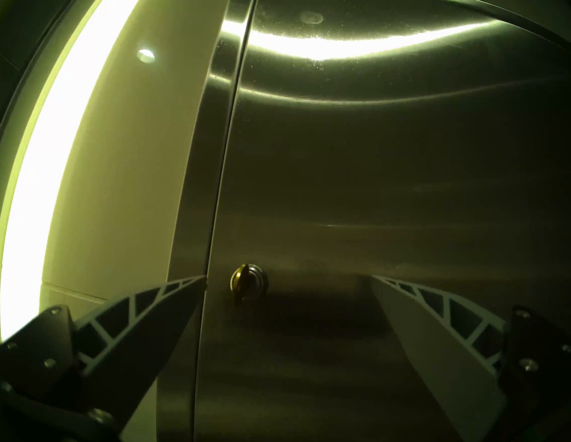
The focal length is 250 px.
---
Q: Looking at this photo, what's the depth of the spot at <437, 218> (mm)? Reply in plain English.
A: That's 140 millimetres.
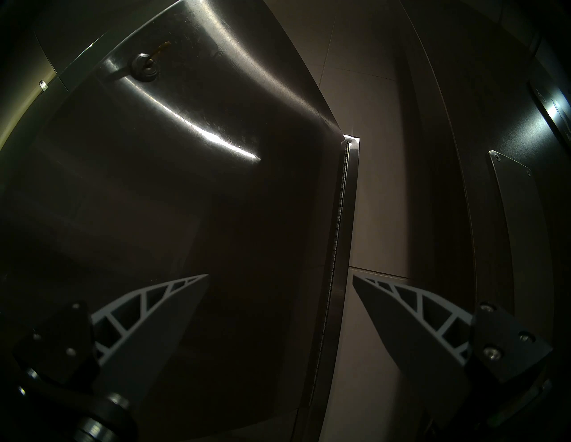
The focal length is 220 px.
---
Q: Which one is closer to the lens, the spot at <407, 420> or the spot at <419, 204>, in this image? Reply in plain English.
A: I'd say the spot at <407, 420>.
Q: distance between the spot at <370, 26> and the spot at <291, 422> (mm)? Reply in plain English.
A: About 1297 millimetres.
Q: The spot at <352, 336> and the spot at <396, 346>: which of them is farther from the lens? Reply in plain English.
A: The spot at <352, 336>, by depth.
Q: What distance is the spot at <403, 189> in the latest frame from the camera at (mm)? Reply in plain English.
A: About 447 millimetres.
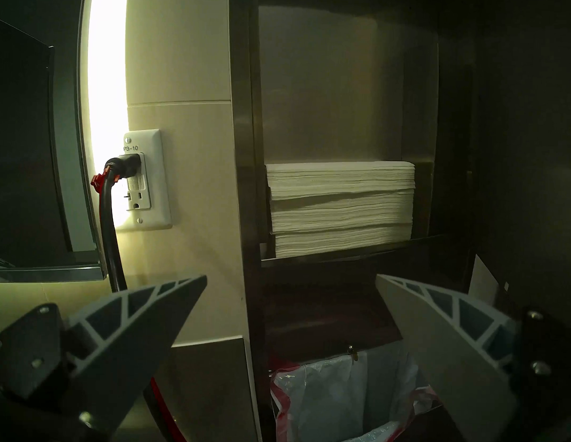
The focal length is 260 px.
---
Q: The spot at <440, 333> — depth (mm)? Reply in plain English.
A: 72 millimetres, roughly.
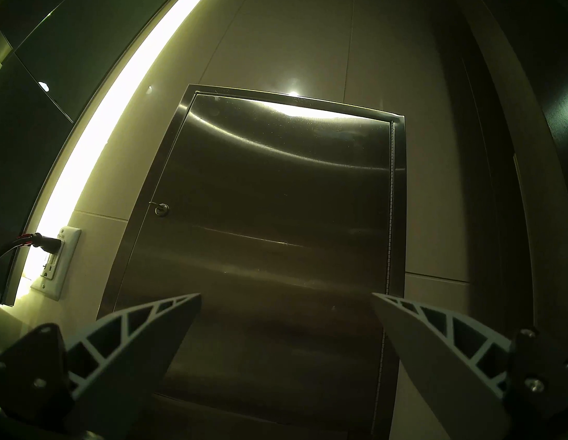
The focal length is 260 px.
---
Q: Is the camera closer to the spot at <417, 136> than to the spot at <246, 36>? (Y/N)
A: Y
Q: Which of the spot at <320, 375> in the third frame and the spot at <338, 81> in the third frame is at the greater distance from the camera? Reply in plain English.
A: The spot at <320, 375> in the third frame, I'd say.
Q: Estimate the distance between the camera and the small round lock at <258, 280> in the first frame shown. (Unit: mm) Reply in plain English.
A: About 141 millimetres from the camera.
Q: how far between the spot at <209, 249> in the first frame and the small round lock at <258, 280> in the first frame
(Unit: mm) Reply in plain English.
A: Estimated: 36 millimetres.
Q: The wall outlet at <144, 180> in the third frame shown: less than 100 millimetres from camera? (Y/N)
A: N
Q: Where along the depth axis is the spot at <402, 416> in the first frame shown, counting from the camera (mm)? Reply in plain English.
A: It's about 121 millimetres away.
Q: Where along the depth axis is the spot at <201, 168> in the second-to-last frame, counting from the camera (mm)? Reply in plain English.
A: Somewhere near 326 millimetres.
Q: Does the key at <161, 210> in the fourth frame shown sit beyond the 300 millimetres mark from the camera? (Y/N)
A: Y
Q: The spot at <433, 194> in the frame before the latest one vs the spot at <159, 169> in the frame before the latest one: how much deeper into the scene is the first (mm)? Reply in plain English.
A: 107 millimetres.
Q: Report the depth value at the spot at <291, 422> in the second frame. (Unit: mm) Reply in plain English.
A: I'd say 281 millimetres.
